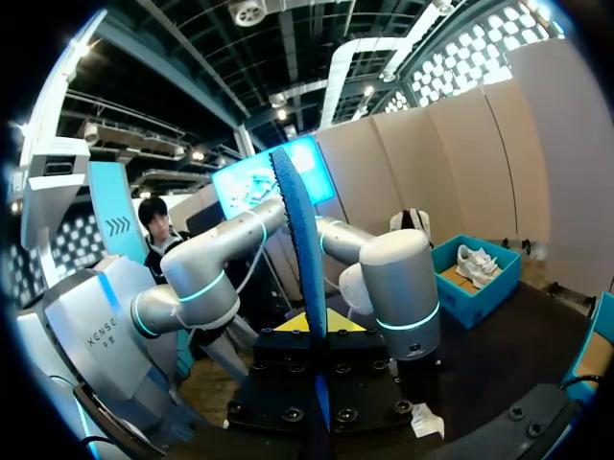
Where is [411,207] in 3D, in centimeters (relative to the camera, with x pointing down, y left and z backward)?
(-31.7, -101.7, -210.3)

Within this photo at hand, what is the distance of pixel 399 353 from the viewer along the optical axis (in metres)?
0.25

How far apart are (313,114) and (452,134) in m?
5.00

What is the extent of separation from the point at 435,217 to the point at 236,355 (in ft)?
7.93

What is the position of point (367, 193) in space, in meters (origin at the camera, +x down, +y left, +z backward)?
(-0.452, -0.501, -2.074)

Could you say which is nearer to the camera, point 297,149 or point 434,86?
point 297,149

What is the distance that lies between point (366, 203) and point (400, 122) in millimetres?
1033

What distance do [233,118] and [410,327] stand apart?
18.009 feet

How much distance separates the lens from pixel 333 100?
4.45m

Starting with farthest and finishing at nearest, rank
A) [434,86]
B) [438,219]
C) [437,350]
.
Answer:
[434,86] > [438,219] > [437,350]

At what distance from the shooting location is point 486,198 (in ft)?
5.51

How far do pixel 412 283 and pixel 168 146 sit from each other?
18.321 ft

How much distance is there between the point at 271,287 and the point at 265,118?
452.8cm

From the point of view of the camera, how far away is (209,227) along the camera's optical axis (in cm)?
226.3

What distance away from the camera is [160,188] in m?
4.48

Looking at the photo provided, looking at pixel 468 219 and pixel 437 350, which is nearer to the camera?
pixel 437 350

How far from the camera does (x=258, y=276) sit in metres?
2.19

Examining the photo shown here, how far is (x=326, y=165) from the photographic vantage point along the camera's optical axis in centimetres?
200.1

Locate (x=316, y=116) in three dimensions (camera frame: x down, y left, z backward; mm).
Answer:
(-3818, 148, -5665)

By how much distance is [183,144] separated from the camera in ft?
13.34

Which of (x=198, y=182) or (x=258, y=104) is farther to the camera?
(x=198, y=182)

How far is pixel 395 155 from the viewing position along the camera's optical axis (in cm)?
196.9

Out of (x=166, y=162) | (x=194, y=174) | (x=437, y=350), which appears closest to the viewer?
(x=437, y=350)
